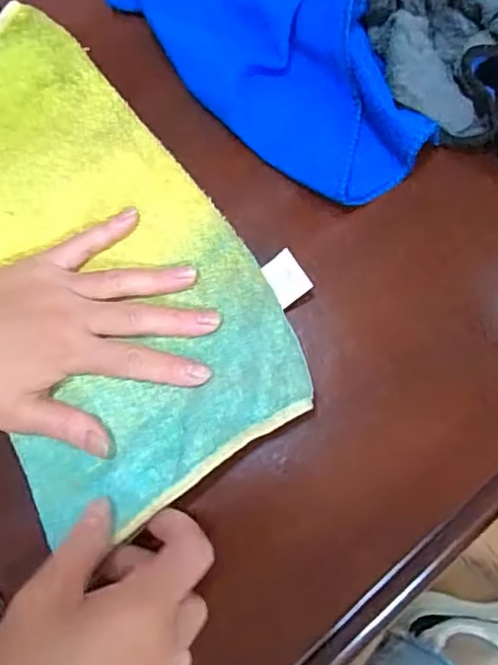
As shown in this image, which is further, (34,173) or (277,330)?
(34,173)

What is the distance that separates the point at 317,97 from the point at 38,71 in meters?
0.186

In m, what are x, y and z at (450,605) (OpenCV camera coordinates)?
(0.240, 0.320, 0.722)

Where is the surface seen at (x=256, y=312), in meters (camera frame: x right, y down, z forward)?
(0.005, -0.012, 0.334)

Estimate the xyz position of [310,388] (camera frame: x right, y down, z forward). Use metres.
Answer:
(0.034, 0.029, 0.321)

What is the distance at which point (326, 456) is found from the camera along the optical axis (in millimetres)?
344

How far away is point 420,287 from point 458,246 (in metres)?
0.036

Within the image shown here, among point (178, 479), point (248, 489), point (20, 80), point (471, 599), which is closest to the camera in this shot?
point (178, 479)

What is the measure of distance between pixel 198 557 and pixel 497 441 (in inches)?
7.01

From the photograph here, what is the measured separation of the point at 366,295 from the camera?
0.358 meters

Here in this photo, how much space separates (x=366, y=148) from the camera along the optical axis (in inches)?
13.91

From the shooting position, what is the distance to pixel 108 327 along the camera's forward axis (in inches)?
13.12

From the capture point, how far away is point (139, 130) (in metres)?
0.359

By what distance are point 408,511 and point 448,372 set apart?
0.268 feet

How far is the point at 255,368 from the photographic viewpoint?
32.4 centimetres

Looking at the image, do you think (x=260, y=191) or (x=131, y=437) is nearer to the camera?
(x=131, y=437)

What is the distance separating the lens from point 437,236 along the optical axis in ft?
1.169

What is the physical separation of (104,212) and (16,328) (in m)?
0.089

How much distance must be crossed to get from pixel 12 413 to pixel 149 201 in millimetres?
142

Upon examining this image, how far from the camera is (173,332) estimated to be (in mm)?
340

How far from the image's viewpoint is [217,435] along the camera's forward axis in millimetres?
315

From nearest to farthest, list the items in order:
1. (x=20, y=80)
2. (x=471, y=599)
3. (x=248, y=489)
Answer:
(x=248, y=489) < (x=20, y=80) < (x=471, y=599)

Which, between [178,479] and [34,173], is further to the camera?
[34,173]
